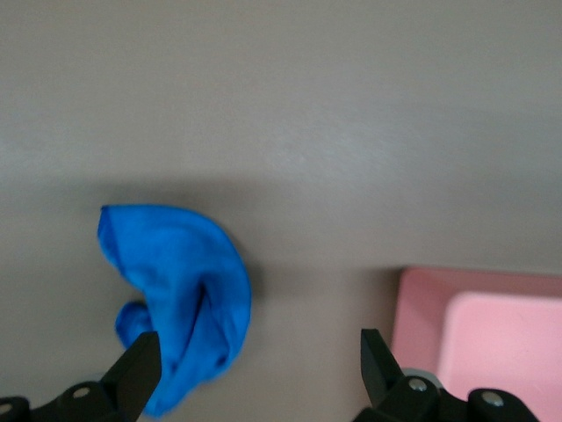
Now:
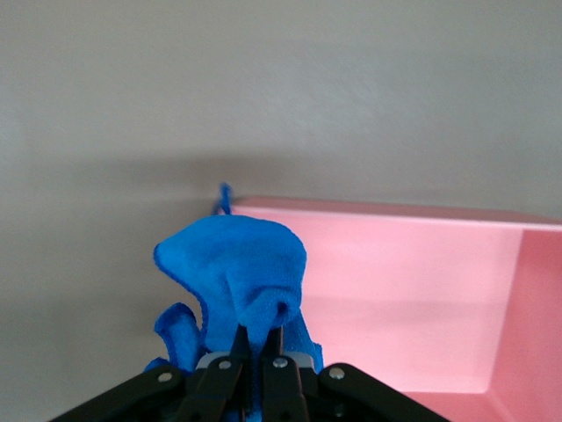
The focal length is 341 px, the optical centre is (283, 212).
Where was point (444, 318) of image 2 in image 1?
out of view
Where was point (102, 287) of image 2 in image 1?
[244, 361]
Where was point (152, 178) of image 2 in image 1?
[313, 244]
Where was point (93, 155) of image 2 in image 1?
[254, 219]
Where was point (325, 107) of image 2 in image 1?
[495, 176]
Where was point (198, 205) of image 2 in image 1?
[358, 273]
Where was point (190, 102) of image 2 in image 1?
[362, 167]
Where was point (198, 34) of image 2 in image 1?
[375, 101]
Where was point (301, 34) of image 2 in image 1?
[477, 104]
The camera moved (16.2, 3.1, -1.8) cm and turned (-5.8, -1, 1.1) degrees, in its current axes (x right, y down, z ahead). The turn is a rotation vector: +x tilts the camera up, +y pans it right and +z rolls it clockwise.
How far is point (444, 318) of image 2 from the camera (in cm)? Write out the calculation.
Same point in image 1: out of view, so can't triangulate
Estimated depth ≈ 37.5 cm
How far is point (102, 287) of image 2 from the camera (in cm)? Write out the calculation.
Same point in image 1: (244, 361)
Lens distortion: small
Corrected for the turn = (244, 361) rotated by (5.8, 1, -1.1) degrees = (254, 322)
Shift in x = 254 - 102 = 152 px
Pixels from centre = 254 - 283 = -29 px
Depth = (focal length × move right - pixels from centre × move ahead) / shift = (341 × 16.2 - (-29) × (-1.8)) / 152 = (5524.2 - 52.2) / 152 = 5472 / 152 = 36.0 cm
